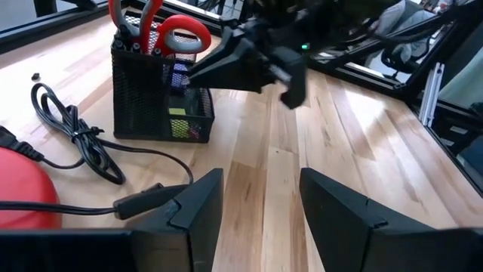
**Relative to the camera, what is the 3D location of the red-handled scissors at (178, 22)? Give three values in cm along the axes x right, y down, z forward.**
(-4.7, -8.4, 17.8)

